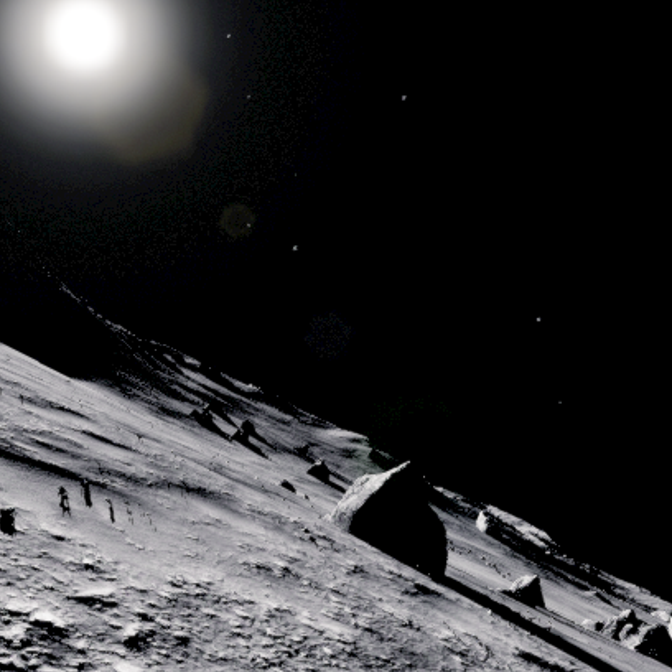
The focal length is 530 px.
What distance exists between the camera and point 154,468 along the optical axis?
4888 millimetres

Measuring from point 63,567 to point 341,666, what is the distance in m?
1.18

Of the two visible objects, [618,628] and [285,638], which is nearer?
[285,638]

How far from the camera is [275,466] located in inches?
1356

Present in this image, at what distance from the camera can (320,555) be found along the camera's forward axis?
440cm

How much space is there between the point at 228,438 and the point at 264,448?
458 cm

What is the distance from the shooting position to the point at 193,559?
2.81m

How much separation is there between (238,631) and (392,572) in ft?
11.0

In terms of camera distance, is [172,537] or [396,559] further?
[396,559]

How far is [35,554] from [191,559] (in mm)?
962

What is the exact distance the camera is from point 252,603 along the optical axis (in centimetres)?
256

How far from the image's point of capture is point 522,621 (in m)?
6.75

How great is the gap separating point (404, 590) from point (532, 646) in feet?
3.88

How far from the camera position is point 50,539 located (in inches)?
85.9

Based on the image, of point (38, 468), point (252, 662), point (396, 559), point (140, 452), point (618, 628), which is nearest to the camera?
point (252, 662)

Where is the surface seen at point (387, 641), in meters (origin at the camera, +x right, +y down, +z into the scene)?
(0.23, 1.55, 3.00)

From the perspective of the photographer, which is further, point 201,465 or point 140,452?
point 201,465

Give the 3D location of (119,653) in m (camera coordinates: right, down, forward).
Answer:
(-0.65, 0.92, 1.62)

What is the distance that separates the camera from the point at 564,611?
81.2 ft

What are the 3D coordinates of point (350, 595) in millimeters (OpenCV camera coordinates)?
(49, 1602, 3575)

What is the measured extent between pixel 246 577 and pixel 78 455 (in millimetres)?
1942

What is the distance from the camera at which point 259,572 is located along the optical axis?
10.3ft

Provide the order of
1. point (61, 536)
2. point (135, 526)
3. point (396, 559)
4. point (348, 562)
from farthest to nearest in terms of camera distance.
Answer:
point (396, 559)
point (348, 562)
point (135, 526)
point (61, 536)
